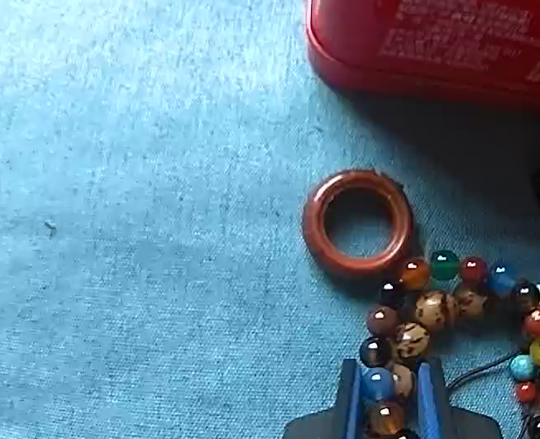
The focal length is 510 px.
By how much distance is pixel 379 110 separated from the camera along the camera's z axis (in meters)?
0.147

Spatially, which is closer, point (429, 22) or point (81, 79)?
point (429, 22)

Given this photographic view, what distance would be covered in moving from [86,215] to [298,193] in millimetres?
60

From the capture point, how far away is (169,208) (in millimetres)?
137

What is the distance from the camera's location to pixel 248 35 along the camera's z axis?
15.4 centimetres

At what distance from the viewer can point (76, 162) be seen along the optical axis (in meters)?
0.140

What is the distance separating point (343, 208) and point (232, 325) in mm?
43

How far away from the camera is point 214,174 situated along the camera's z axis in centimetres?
14.0

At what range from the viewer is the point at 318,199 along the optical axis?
13.2 cm

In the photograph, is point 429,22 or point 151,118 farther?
point 151,118

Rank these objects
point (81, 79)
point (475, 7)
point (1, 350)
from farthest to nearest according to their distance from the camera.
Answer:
point (81, 79) > point (1, 350) > point (475, 7)

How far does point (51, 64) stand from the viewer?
0.490 ft

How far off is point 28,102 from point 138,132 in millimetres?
41

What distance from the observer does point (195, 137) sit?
14.3 cm

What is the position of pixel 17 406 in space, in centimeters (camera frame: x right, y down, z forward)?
(-7.2, 4.9, 12.1)

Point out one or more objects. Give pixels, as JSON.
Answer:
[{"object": "smooth brown ring", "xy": [359, 220]}, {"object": "multicoloured bead bracelet", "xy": [472, 365]}]

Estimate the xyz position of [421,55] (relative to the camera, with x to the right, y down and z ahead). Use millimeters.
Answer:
(39, -45, 127)

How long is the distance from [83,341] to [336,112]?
0.315ft
